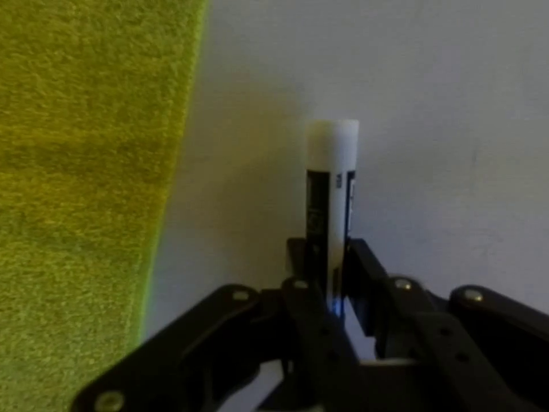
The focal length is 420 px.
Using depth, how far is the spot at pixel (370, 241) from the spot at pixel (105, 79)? 12.8cm.
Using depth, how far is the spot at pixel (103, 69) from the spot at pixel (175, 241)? 7.6cm.
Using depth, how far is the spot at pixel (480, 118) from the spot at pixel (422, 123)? 2.2cm.
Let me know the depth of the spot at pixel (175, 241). 18.2cm.
